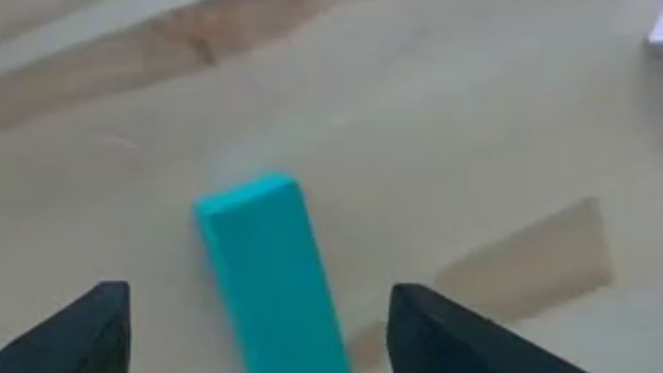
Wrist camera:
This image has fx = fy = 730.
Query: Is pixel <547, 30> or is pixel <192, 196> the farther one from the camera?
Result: Of pixel <547, 30> and pixel <192, 196>, the one sitting further away is pixel <547, 30>.
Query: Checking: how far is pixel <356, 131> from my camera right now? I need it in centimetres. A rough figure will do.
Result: Pixel <356, 131> lies at roughly 20 cm from the camera.
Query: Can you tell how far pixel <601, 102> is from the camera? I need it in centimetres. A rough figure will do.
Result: Pixel <601, 102> lies at roughly 23 cm from the camera.
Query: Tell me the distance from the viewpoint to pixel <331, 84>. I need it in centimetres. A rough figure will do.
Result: In camera coordinates, pixel <331, 84> has a depth of 20 cm.
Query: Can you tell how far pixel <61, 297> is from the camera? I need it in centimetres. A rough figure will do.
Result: Seen from the camera, pixel <61, 297> lies at a depth of 18 cm.
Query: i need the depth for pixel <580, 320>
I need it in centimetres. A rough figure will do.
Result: From the viewpoint of this photo, pixel <580, 320> is 25 cm away.
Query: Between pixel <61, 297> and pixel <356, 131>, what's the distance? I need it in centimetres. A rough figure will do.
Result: Pixel <356, 131> lies at a distance from pixel <61, 297> of about 9 cm.
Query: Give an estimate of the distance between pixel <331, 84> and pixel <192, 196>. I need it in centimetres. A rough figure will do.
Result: The straight-line distance between pixel <331, 84> and pixel <192, 196> is 5 cm.
